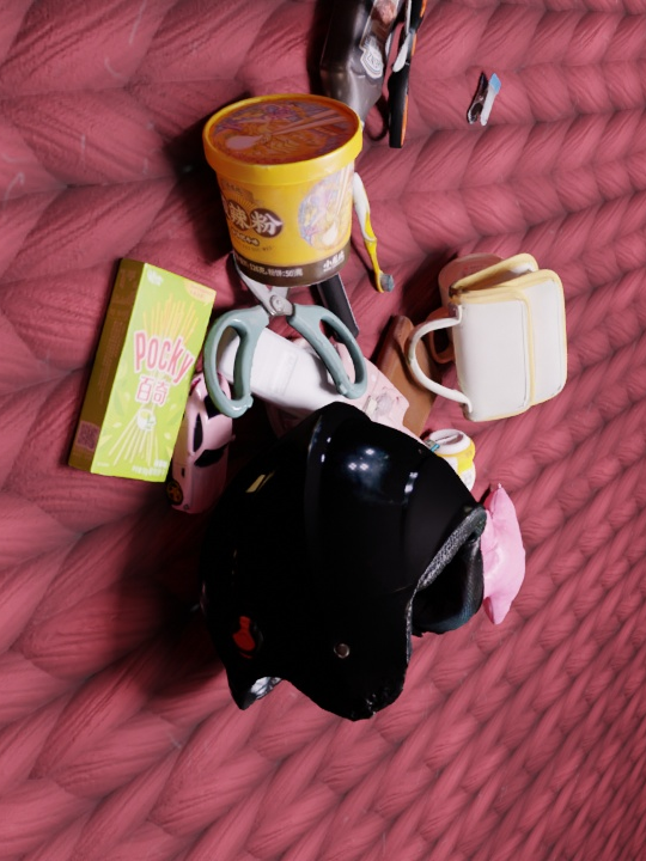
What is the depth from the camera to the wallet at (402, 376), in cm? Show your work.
Edges: (395, 315), (417, 436)
Physical size across the view ≈ 13.0 cm
Apparent size = √((417 − 395)² + (436 − 315)²) = 123 px
Focal length ≈ 1100 px
Distance from the camera = focal length × physical size ÷ apparent size = 1100 × 13.0 ÷ 123 = 116.3 cm
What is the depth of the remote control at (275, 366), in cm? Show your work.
Edges: (217, 366), (348, 399)
Physical size across the view ≈ 11.5 cm
Apparent size = √((348 − 217)² + (399 − 366)²) = 135 px
Distance from the camera = focal length × physical size ÷ apparent size = 1100 × 11.5 ÷ 135 = 93.7 cm
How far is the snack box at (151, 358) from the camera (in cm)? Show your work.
Edges: (172, 272), (115, 477)
Physical size across the view ≈ 15.9 cm
Apparent size = √((172 − 115)² + (477 − 272)²) = 213 px
Distance from the camera = focal length × physical size ÷ apparent size = 1100 × 15.9 ÷ 213 = 82.1 cm
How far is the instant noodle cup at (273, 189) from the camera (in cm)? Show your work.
Edges: (281, 94), (281, 286)
Physical size across the view ≈ 14.9 cm
Apparent size = 286 − 94 = 192 px
Distance from the camera = focal length × physical size ÷ apparent size = 1100 × 14.9 ÷ 192 = 85.4 cm
